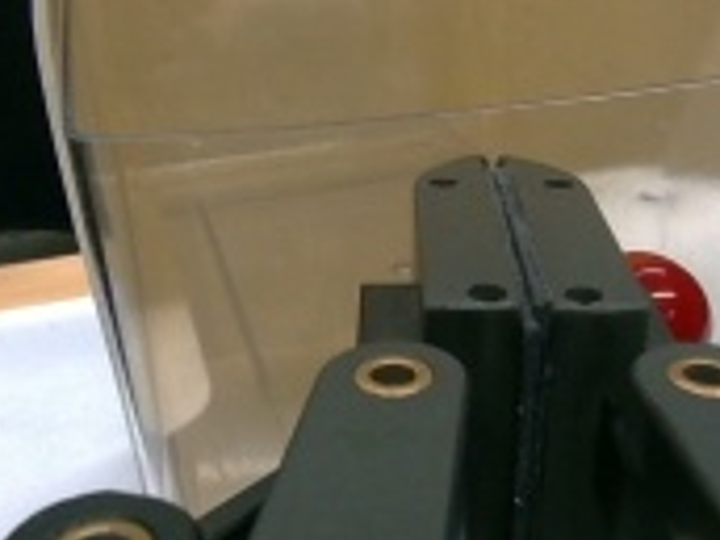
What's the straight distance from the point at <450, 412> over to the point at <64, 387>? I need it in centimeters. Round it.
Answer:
33 centimetres
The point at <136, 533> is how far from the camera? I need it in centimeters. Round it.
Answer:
6 centimetres
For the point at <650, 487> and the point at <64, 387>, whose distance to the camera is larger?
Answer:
the point at <64, 387>
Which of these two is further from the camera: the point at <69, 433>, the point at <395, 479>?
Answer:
the point at <69, 433>
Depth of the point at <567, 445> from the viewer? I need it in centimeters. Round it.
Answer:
9 centimetres
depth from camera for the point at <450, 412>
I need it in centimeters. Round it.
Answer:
7 centimetres
